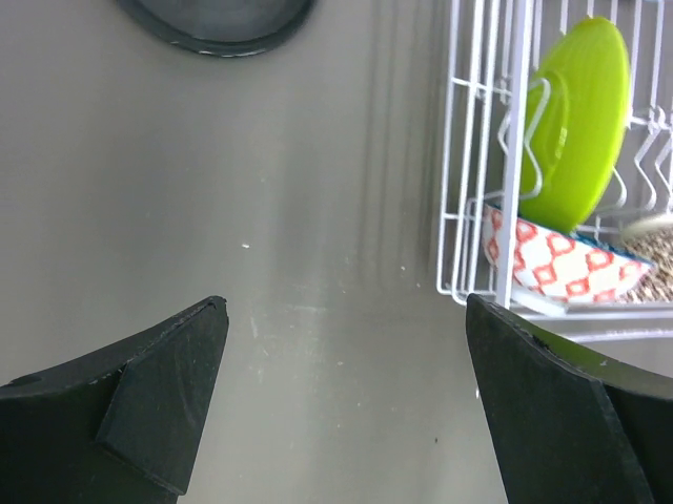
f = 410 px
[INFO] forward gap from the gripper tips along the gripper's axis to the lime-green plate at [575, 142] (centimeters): 13.6
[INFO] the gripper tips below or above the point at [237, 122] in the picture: below
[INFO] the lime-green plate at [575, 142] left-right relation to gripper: right
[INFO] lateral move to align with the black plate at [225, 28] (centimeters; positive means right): -8.3
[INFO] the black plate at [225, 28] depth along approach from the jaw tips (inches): 8.4
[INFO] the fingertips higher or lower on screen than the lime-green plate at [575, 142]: lower
